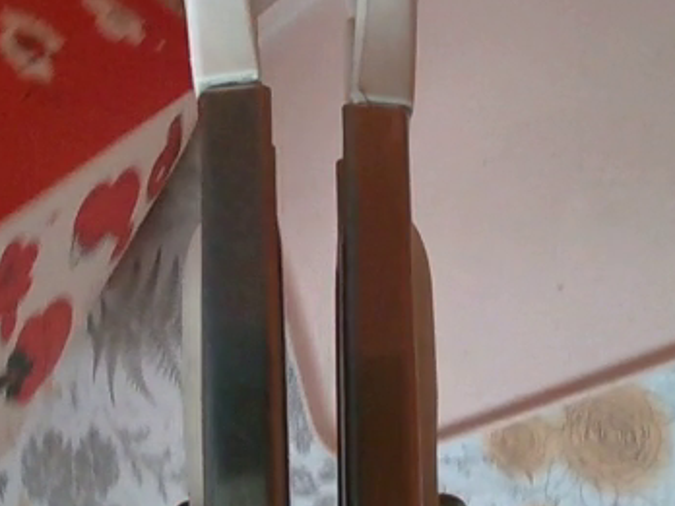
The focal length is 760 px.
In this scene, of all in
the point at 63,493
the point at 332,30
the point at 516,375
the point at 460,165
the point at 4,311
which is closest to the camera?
the point at 4,311

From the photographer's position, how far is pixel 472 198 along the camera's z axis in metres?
0.364

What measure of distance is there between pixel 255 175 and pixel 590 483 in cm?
28.2

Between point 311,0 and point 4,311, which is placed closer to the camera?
point 4,311

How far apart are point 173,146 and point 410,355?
372mm

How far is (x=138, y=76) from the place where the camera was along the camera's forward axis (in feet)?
1.271

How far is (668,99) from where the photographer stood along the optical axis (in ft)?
1.040

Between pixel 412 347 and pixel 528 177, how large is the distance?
0.937 feet

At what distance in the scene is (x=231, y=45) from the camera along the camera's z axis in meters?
0.083

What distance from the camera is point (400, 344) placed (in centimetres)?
7.8

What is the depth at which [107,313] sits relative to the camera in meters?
0.525

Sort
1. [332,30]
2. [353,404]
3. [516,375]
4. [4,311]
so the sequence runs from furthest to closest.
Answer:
1. [332,30]
2. [516,375]
3. [4,311]
4. [353,404]

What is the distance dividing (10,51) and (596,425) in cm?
30.2

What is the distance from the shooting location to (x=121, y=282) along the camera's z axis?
520 mm

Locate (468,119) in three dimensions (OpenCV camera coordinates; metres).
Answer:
(0.063, -0.064, 0.371)

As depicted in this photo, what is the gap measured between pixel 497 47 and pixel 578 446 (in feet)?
0.613

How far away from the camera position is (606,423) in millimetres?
316

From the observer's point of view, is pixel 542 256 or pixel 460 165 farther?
pixel 460 165

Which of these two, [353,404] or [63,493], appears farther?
[63,493]

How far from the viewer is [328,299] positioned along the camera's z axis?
40.6 cm

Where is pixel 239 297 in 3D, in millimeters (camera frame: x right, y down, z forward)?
(-10, 5, 78)

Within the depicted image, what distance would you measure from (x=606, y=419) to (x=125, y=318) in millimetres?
324

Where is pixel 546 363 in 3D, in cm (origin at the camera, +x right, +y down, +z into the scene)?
(9.0, 4.8, 33.2)
